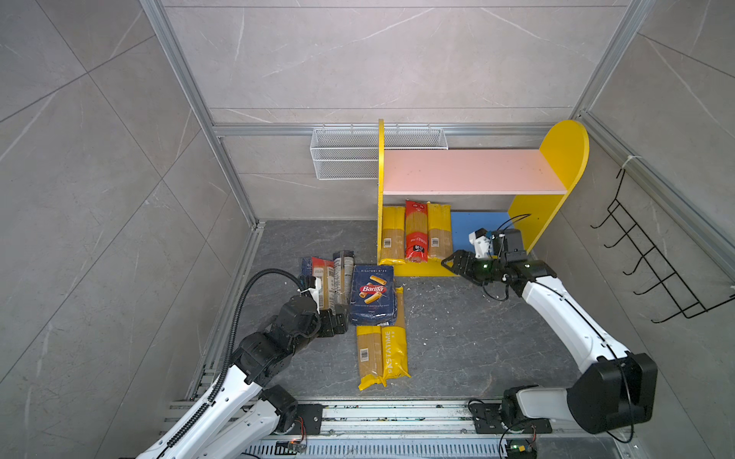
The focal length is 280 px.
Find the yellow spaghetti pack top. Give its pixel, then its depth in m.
(393, 218), 1.000 m
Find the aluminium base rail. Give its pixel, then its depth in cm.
(307, 428), 73.3 cm
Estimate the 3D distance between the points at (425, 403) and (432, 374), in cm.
8.1
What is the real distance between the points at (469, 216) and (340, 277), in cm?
52.9
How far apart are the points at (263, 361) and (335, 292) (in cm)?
49.2
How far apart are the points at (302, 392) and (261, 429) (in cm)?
20.5
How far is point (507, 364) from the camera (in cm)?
84.8
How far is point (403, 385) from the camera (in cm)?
80.9
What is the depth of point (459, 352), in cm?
86.9
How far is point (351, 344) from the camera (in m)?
0.886
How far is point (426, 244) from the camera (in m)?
0.919
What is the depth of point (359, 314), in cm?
84.3
